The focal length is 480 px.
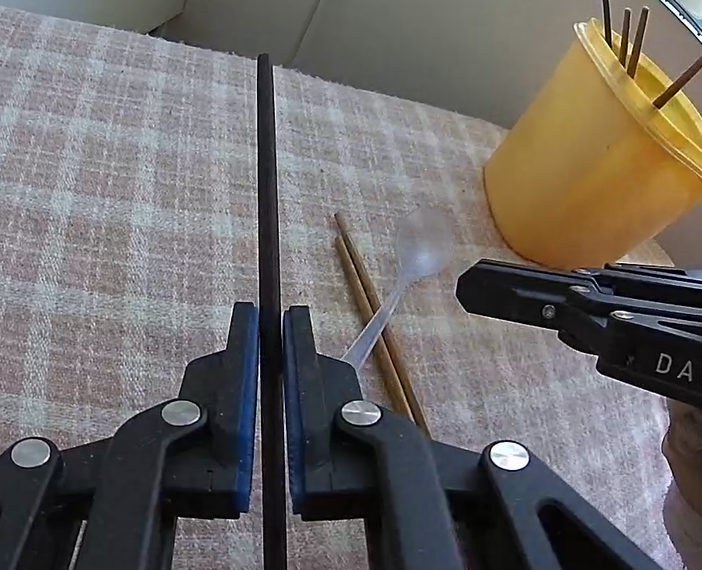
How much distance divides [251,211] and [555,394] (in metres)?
0.21

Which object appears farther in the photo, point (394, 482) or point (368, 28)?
point (368, 28)

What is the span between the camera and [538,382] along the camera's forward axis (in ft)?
0.90

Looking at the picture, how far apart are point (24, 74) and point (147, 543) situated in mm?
256

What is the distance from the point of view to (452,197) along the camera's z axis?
31.6 cm

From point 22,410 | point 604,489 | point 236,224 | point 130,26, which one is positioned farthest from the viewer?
point 130,26

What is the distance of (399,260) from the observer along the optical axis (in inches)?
10.45

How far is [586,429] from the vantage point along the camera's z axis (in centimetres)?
27.5

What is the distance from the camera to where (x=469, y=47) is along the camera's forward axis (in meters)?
0.43

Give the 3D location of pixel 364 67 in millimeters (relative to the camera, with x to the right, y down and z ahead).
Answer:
(20, -230, 480)

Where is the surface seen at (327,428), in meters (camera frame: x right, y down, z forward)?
(-0.003, 0.026, 0.083)

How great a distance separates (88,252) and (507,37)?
421 millimetres

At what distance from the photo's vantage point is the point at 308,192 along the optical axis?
0.26 metres

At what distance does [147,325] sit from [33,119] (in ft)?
0.41

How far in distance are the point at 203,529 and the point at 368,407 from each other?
113 millimetres

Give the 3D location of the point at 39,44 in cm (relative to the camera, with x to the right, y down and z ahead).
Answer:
(-17.8, -13.5, 21.0)

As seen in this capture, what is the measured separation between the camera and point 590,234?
0.29 meters

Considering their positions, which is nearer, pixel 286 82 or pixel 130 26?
pixel 286 82

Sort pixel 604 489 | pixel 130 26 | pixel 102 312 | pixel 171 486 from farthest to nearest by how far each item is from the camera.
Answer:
1. pixel 130 26
2. pixel 604 489
3. pixel 102 312
4. pixel 171 486

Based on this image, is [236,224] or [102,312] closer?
[102,312]

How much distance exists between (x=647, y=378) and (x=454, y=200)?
0.723 feet

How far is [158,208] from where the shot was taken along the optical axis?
20.9cm

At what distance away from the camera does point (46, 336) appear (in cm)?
16.0
